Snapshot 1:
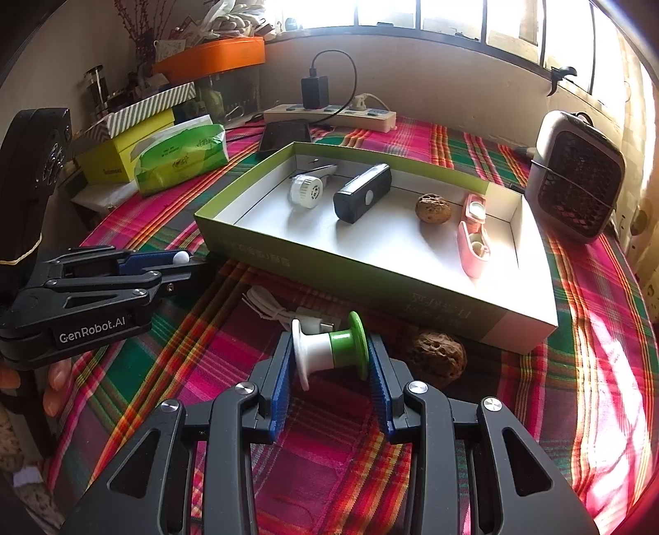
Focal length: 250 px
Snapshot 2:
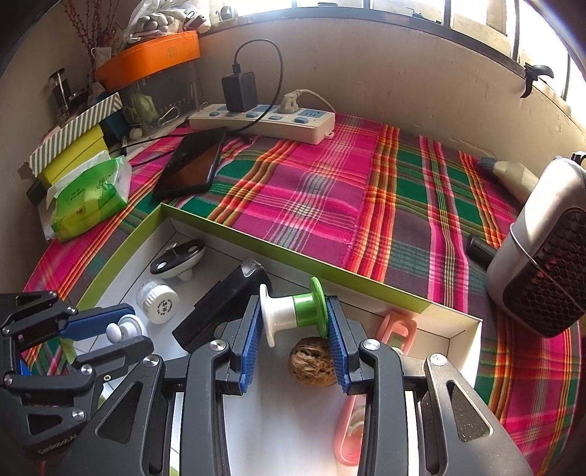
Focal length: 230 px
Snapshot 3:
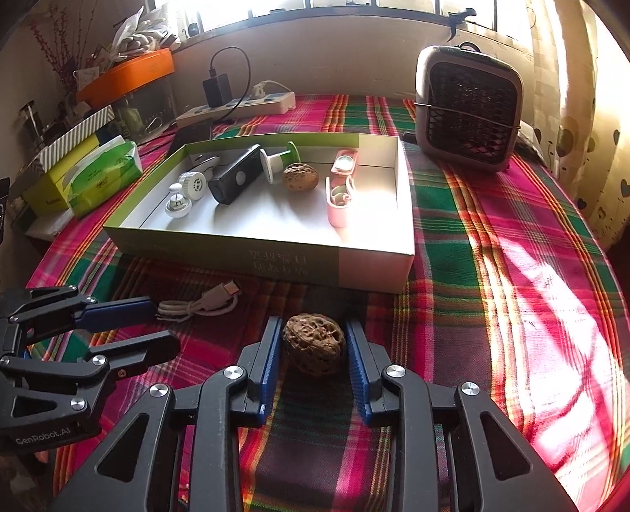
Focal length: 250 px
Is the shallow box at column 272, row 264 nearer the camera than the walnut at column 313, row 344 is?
no
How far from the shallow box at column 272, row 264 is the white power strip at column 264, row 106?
0.362 m
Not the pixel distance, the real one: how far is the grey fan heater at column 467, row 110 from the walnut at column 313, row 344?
0.250 m
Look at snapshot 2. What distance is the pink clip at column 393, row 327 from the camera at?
0.107 m
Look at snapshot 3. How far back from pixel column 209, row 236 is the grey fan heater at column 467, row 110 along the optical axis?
0.050 m
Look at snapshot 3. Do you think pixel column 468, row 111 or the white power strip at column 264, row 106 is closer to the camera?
pixel column 468, row 111
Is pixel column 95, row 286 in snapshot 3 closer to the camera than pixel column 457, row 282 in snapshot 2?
no
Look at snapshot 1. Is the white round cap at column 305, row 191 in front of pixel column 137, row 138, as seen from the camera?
yes
